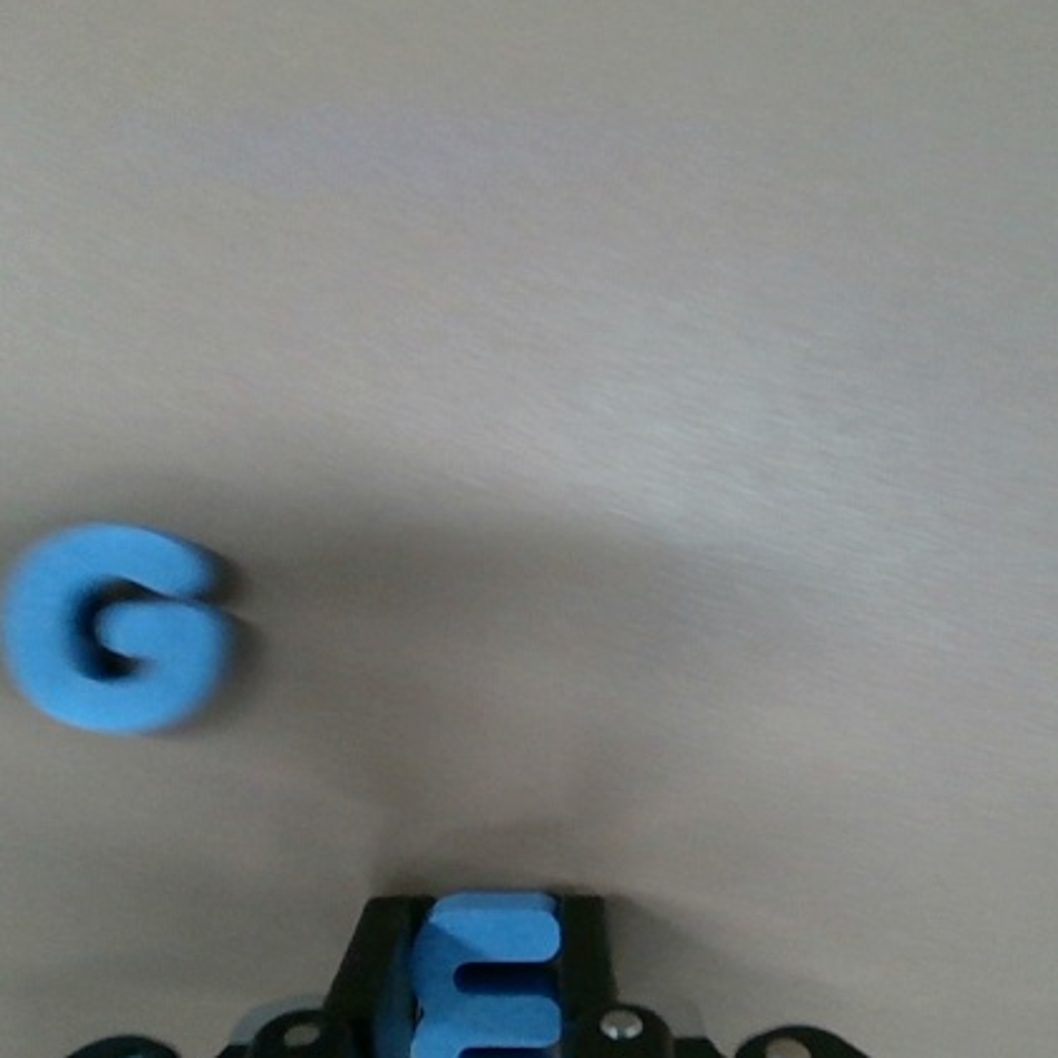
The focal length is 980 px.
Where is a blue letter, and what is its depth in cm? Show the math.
Pixel: (109, 661)
Endpoints: (114, 525), (114, 731)
Size in the image = 731 - 525 = 206 px
Real size ≈ 3.1 cm
Depth = focal length * real size / size in the image = 980 * 3.1 / 206 = 14.7 cm
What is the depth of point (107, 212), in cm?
14.8
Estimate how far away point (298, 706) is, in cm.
15.4
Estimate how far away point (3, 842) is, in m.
0.15
